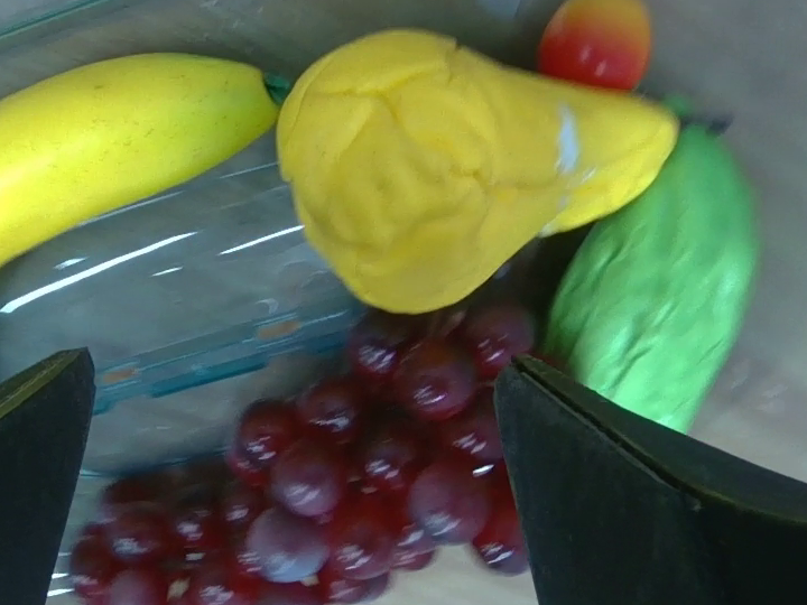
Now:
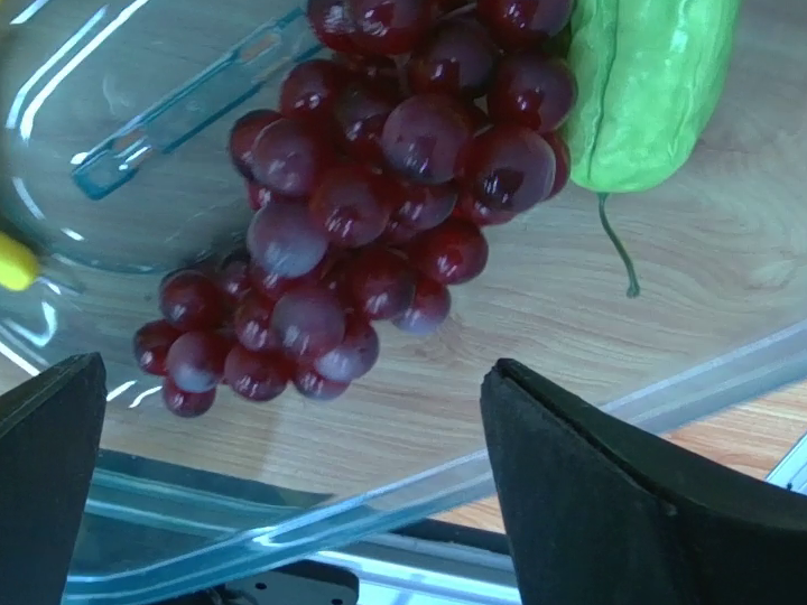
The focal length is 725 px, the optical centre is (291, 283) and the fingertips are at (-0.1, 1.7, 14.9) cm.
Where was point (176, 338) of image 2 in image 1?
[120, 571]
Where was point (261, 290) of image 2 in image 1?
[238, 567]
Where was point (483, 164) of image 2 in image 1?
[491, 536]
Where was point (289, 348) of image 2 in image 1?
out of view
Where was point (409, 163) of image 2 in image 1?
[434, 522]
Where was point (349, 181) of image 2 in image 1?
[368, 519]
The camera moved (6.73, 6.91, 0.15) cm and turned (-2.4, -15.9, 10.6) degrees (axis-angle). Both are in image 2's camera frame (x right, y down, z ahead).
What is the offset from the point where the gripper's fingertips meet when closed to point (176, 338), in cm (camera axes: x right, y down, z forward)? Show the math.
Same point in image 1: (120, 571)
Lens distortion: small
Corrected for the turn = (120, 571) rotated by (2.4, 15.9, -10.6) degrees = (375, 539)
Parallax in y = 539 - 338 = 201 px
Pixels from centre = 539 - 283 = 256 px
Depth = (focal length · move down - pixels from centre · move ahead) / parallax = (725 · 6.91 - 256 · 0.15) / 201 = (5009.75 - 38.4) / 201 = 4971.35 / 201 = 24.7 cm
Right of the camera = (x - centre x) · depth / focal length = (176 - 291) · 24.7 / 725 = -3.9 cm
Down from the camera = (y - centre y) · depth / focal length = (338 - 283) · 24.7 / 725 = 1.9 cm
Offset = (right, down, depth) - fingertips = (-3.9, 1.9, 24.7) - (-0.1, 1.7, 14.9) = (-3.8, 0.2, 9.8) cm
Between the fingers? no
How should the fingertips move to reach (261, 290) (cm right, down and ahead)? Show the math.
Same point in image 1: (238, 567)
Lens distortion: small
Corrected for the turn = (238, 567) rotated by (2.4, 15.9, -10.6) degrees = (491, 526)
Parallax in y = 526 - 290 = 236 px
Pixels from centre = 526 - 283 = 243 px
Depth = (focal length · move down - pixels from centre · move ahead) / parallax = (725 · 6.91 - 243 · 0.15) / 236 = (5009.75 - 36.45) / 236 = 4973.3 / 236 = 21.1 cm
Right of the camera = (x - centre x) · depth / focal length = (261 - 291) · 21.1 / 725 = -0.9 cm
Down from the camera = (y - centre y) · depth / focal length = (290 - 283) · 21.1 / 725 = 0.2 cm
Offset = (right, down, depth) - fingertips = (-0.9, 0.2, 21.1) - (-0.1, 1.7, 14.9) = (-0.8, -1.5, 6.2) cm
Between the fingers? no
